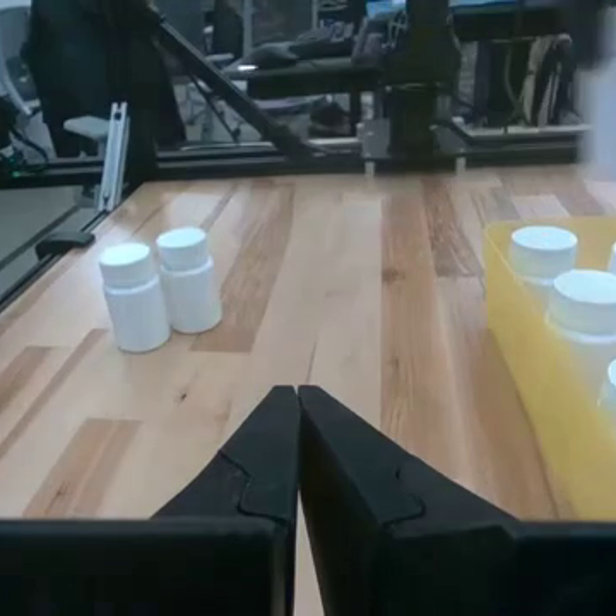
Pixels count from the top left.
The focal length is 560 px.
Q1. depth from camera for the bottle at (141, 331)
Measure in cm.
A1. 39.2 cm

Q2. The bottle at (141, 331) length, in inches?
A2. 3.0 in

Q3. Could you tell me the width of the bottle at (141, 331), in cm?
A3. 3.9 cm

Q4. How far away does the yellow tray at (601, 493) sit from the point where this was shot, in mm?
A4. 211 mm

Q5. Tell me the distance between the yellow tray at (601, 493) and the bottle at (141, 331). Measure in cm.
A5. 28.3 cm

